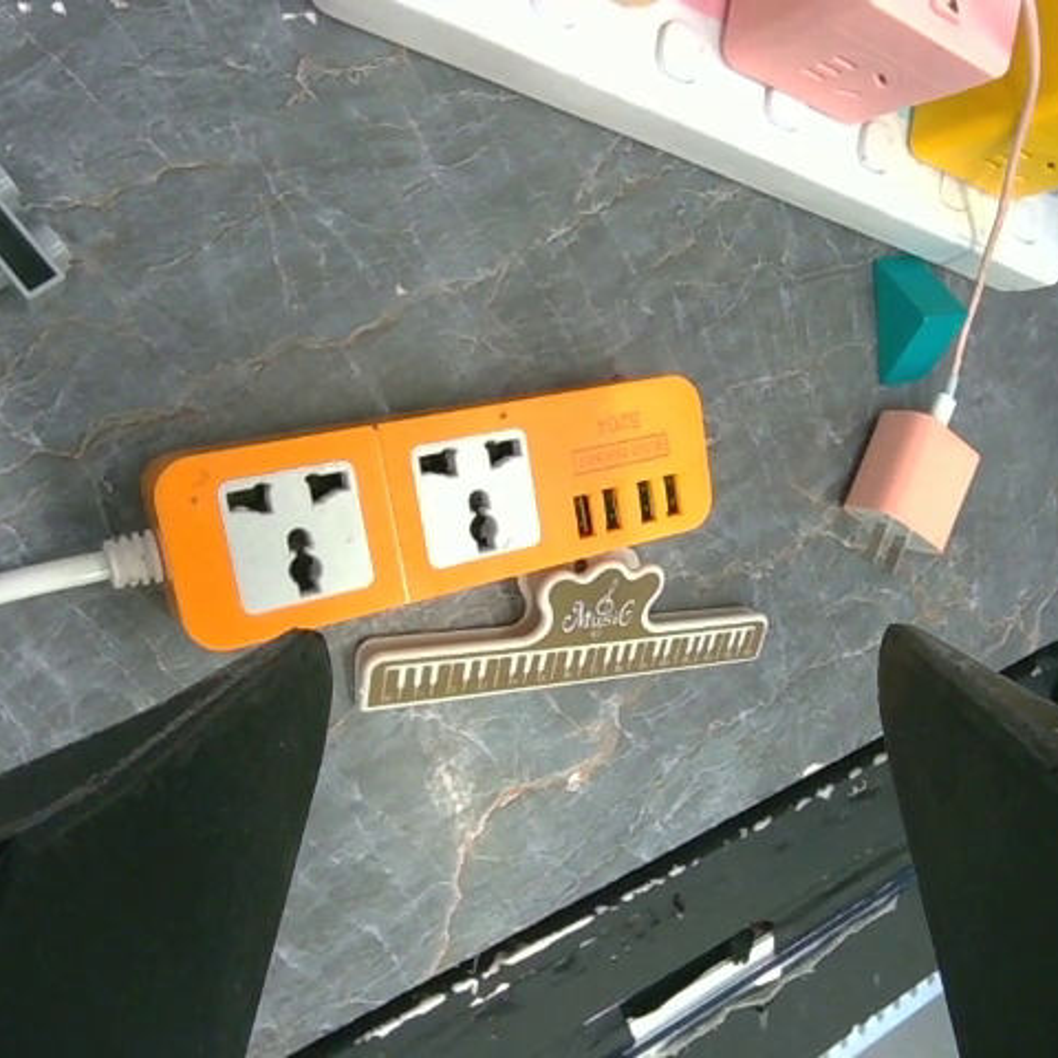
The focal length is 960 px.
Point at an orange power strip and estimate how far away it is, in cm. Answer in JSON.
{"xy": [340, 523], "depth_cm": 24.5}
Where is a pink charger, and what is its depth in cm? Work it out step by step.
Location: (867, 56)
Edge pixels: (728, 61), (1008, 61)
Size in the image = 1008 − 728 = 280 px
Real size ≈ 7.9 cm
Distance = focal length × real size / size in the image = 960 × 7.9 / 280 = 27.1 cm
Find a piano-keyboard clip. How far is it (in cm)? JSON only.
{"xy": [587, 638], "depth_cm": 30.7}
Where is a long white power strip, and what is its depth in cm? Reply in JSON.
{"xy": [613, 60], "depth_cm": 27.1}
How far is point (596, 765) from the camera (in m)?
0.33
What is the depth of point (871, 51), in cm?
26.4
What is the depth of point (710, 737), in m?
0.35
